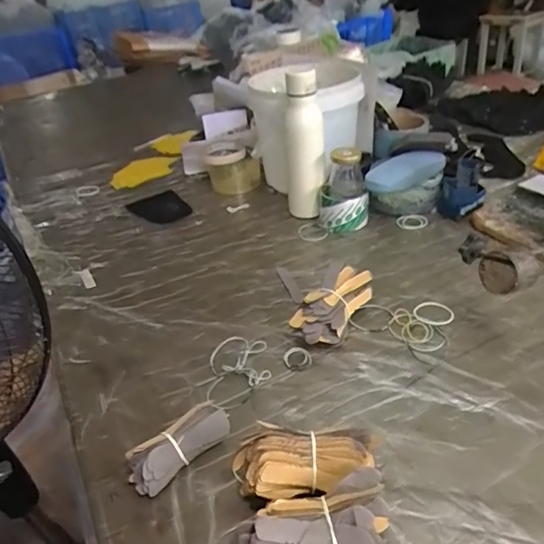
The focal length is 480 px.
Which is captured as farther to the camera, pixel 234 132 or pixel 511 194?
pixel 234 132

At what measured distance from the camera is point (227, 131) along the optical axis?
1055mm

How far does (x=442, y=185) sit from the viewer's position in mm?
788

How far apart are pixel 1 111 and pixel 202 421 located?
1.340m

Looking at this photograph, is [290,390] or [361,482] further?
[290,390]

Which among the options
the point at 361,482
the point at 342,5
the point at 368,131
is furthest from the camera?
the point at 342,5

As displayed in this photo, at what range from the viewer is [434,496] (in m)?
0.412

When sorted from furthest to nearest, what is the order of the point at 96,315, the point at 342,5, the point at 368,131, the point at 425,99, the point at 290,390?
the point at 342,5 > the point at 425,99 > the point at 368,131 > the point at 96,315 > the point at 290,390

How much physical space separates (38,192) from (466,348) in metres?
0.887

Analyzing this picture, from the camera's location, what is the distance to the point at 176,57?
1.972 metres

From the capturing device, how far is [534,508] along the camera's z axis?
0.398 metres

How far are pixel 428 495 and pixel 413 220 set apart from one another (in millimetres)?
488

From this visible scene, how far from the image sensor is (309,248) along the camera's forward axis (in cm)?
76.9

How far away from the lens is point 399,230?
2.572 ft

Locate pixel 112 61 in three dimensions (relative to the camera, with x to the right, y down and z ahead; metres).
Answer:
(-0.603, -0.794, 1.797)

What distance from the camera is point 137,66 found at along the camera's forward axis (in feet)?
6.309

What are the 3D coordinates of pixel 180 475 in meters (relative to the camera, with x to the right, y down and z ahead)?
(-0.086, 0.192, 0.448)

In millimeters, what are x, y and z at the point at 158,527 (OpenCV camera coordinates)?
(-97, 218, 406)

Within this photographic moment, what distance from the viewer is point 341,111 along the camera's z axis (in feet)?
2.697

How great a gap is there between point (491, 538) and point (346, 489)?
0.120 meters

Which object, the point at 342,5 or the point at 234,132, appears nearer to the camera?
the point at 234,132

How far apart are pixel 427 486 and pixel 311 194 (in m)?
0.517

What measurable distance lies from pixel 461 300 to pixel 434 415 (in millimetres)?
199
